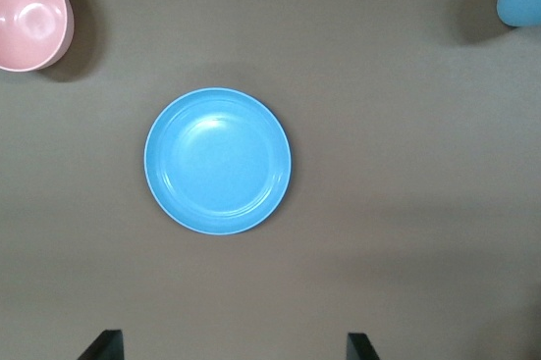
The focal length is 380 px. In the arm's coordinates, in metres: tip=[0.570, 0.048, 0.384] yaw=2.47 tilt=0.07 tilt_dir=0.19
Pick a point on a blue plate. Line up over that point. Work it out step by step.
Blue plate: at (216, 158)
Spot straight below the gripper: (266, 200)
Error right in the image ≈ -0.068 m
Error up in the image ≈ 0.058 m
Image right, in the arm's axes = (cos(yaw), sin(yaw)) = (cos(2.47), sin(2.47)) = (-0.783, 0.622)
Image up, in the arm's axes = (-sin(yaw), cos(yaw)) = (-0.622, -0.783)
Move = error right · image right + error up · image up = -0.068 · (-0.783, 0.622) + 0.058 · (-0.622, -0.783) = (0.017, -0.088) m
Target = tip + move = (0.570, 0.048) + (0.017, -0.088) = (0.587, -0.040) m
Length of the move = √(0.017² + (-0.088)²) = 0.090 m
Lined up before moving (within 0.02 m)? 0.090 ≥ 0.02, so no
